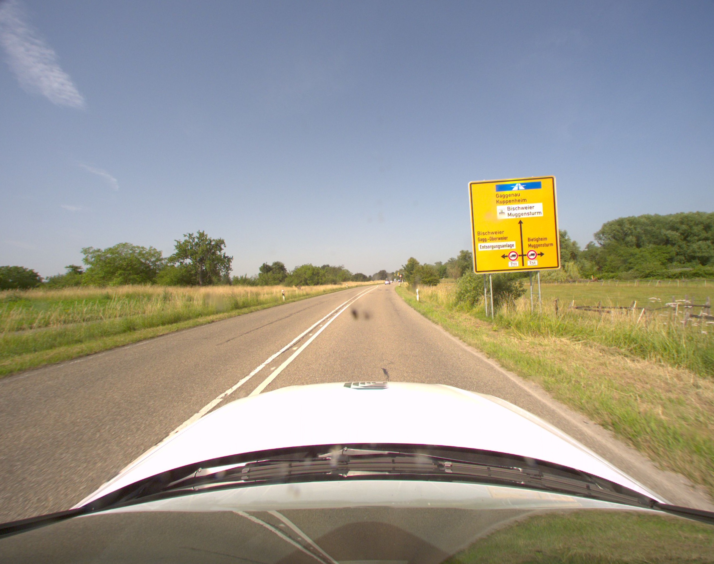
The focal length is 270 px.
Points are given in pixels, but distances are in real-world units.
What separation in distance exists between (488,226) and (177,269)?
4338 centimetres

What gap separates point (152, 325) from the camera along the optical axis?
9.92m

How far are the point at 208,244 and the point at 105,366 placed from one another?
1644 inches

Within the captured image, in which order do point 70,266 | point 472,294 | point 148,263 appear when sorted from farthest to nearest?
point 70,266 → point 148,263 → point 472,294

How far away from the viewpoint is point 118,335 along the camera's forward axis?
8478mm

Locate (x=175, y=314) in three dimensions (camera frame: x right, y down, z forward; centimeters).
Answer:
(-791, 142, 1132)

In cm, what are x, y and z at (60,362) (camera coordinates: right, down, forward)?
(-602, 163, 534)

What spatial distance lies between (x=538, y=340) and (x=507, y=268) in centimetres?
360

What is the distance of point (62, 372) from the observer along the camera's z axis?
190 inches

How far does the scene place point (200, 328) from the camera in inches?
363

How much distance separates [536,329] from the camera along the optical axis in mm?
7742

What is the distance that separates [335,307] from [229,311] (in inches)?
228

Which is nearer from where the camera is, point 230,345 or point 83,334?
point 230,345

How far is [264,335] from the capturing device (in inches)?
310

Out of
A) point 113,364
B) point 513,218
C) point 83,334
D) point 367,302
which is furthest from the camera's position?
point 367,302

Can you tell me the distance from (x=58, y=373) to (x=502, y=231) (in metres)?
12.3

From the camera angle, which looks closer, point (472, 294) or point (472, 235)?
point (472, 235)

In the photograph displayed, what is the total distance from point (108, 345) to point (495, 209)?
12.4 m

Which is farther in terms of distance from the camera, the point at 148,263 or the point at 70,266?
the point at 70,266

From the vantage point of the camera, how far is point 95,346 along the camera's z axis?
6358 mm

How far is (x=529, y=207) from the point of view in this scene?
32.2ft

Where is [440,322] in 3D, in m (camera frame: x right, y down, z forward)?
(2.77, 1.46, 9.43)

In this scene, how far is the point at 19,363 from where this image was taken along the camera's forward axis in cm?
516
